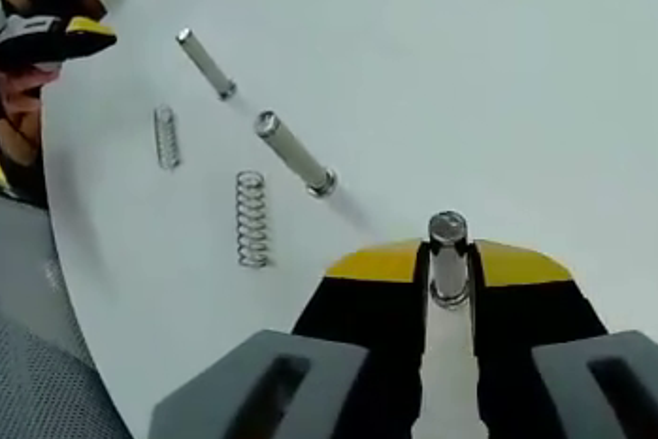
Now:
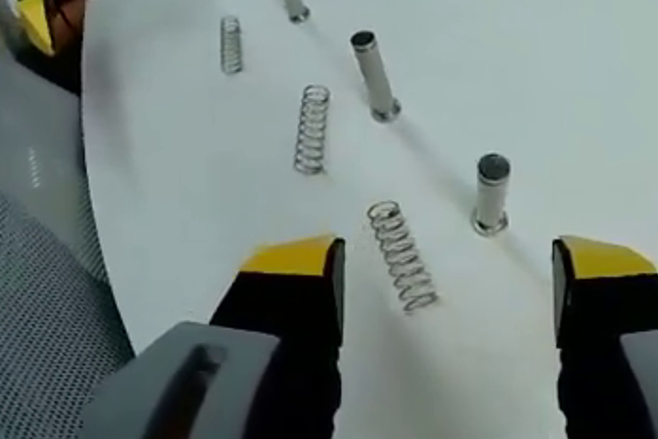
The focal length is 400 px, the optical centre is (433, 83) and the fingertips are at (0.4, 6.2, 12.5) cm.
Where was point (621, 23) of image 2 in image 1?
[565, 22]
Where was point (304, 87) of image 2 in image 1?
[236, 174]
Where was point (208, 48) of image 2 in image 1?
[147, 143]
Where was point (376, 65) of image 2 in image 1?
[290, 143]
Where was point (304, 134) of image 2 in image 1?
[244, 226]
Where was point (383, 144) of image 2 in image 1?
[325, 221]
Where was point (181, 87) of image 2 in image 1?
[130, 190]
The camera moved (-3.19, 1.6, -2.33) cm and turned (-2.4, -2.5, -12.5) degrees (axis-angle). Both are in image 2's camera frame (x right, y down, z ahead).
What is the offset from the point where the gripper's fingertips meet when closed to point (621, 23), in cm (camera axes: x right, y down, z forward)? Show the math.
Match in image 1: (565, 22)
Lens distortion: too large to triangulate
Estimated depth: about 26.6 cm
Right of the camera: about 13.6 cm
Down from the camera: about -4.3 cm
From the fingertips = (right, down, depth) - fingertips = (13.6, -4.3, 26.6) - (0.4, 6.2, 12.5) = (13.2, -10.5, 14.1) cm
Between the fingers? no
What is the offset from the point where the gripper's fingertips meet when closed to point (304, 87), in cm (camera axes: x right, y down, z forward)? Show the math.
Match in image 1: (236, 174)
Lens distortion: too large to triangulate
Estimated depth: about 24.3 cm
Right of the camera: about -8.1 cm
Down from the camera: about 0.3 cm
From the fingertips = (right, down, depth) - fingertips = (-8.1, 0.3, 24.3) - (0.4, 6.2, 12.5) = (-8.5, -5.9, 11.8) cm
Between the fingers? no
